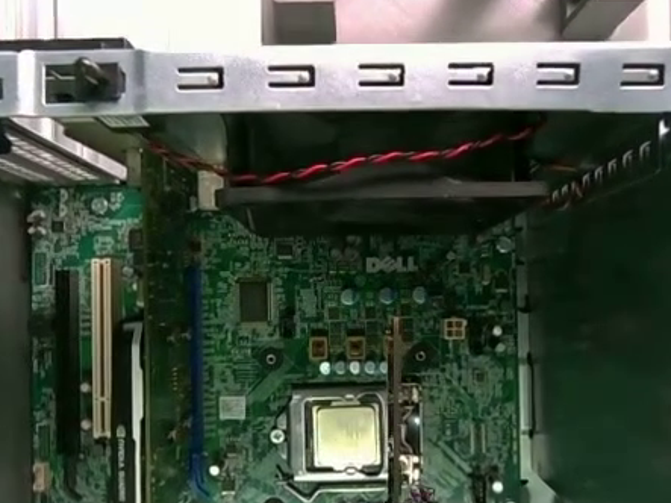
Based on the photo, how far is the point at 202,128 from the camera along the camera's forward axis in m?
0.168

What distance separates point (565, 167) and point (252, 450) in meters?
0.197

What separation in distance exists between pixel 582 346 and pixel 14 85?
0.213 m

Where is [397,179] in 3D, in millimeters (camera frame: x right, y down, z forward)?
(17, -19, 161)

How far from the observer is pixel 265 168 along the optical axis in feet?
0.542

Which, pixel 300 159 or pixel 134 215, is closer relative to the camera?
pixel 300 159

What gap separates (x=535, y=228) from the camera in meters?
0.296

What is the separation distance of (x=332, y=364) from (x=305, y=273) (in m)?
0.048

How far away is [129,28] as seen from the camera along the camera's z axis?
1.065 feet

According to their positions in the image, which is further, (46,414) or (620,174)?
(46,414)

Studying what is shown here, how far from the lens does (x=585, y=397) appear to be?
0.234 meters

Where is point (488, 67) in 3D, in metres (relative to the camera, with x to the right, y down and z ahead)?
(0.038, -0.045, 0.150)

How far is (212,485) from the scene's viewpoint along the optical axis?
0.295 metres

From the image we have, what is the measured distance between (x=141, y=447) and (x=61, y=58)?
0.474 ft

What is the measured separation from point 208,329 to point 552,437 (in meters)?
0.174

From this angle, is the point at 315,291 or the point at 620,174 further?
the point at 315,291

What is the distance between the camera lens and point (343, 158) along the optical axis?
0.165m

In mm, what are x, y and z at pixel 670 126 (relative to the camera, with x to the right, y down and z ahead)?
(97, -36, 172)

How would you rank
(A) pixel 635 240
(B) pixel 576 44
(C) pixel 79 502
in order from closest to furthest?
(B) pixel 576 44 → (A) pixel 635 240 → (C) pixel 79 502

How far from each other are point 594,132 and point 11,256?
26.5cm

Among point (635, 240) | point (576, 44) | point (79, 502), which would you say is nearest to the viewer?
point (576, 44)

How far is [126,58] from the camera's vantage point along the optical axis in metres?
0.151

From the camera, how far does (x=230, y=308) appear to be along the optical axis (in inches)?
11.91
